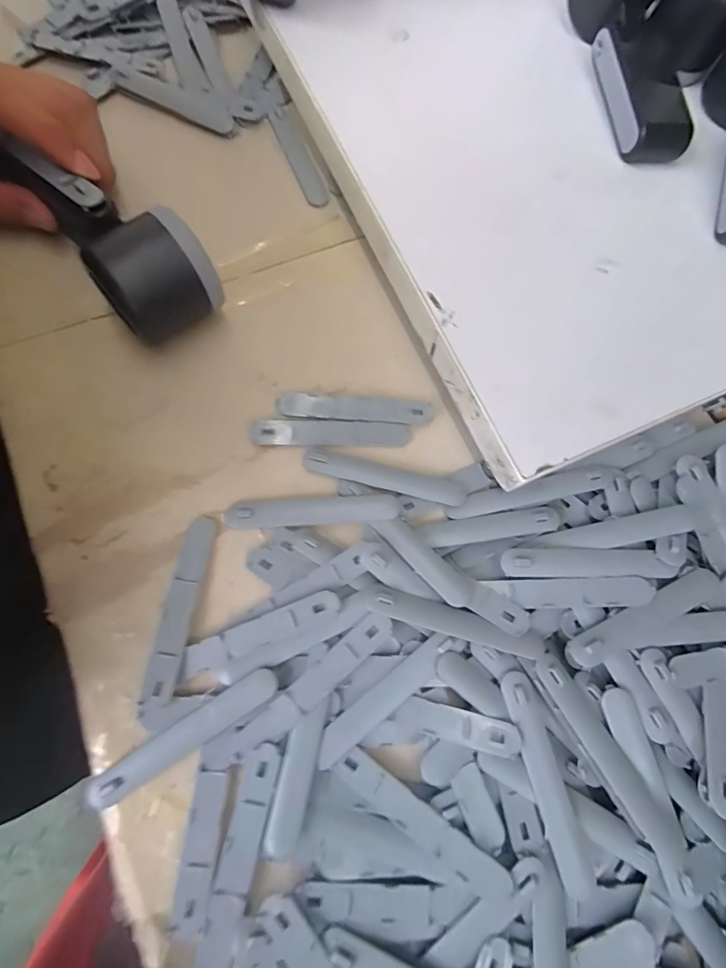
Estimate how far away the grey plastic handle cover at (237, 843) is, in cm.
18.7
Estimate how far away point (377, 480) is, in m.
0.24
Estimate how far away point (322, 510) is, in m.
0.23
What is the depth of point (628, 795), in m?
0.19
